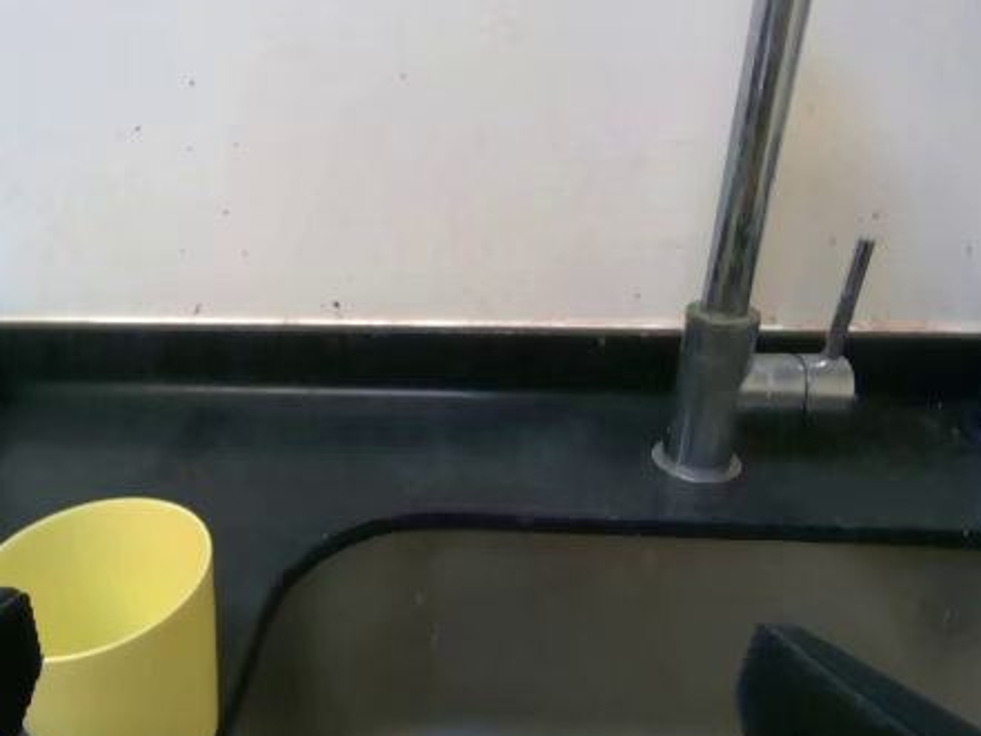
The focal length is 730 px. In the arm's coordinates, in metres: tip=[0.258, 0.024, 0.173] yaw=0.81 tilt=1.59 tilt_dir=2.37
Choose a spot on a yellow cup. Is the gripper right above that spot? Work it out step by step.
Yellow cup: at (107, 561)
Spot straight below the gripper: below the image
Gap right in the image ~ -0.113 m
Gap up in the image ~ 0.137 m
Image right, in the arm's axes = (cos(yaw), sin(yaw)) = (cos(0.81), sin(0.81)) = (0.689, 0.724)
Image up, in the arm's axes = (-sin(yaw), cos(yaw)) = (-0.724, 0.689)
Move = gap right * image right + gap up * image up = -0.113 * (0.689, 0.724) + 0.137 * (-0.724, 0.689) = (-0.177, 0.013) m
New position = tip + move = (0.258, 0.024) + (-0.177, 0.013) = (0.081, 0.037) m
Distance to move = sqrt((-0.177)**2 + 0.013**2) = 0.177 m
Lined up (within 0.02 m)? 0.177 >= 0.02, so no
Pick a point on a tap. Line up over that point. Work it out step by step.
Tap: at (730, 379)
Spot straight below the gripper: below the image
Gap right in the image ~ 0.168 m
Gap up in the image ~ 0.270 m
Image right, in the arm's axes = (cos(yaw), sin(yaw)) = (cos(0.81), sin(0.81)) = (0.689, 0.724)
Image up, in the arm's axes = (-sin(yaw), cos(yaw)) = (-0.724, 0.689)
Move = gap right * image right + gap up * image up = 0.168 * (0.689, 0.724) + 0.270 * (-0.724, 0.689) = (-0.080, 0.308) m
New position = tip + move = (0.258, 0.024) + (-0.080, 0.308) = (0.178, 0.332) m
Distance to move = sqrt((-0.080)**2 + 0.308**2) = 0.318 m
Lined up before moving (within 0.02 m)? 0.318 >= 0.02, so no
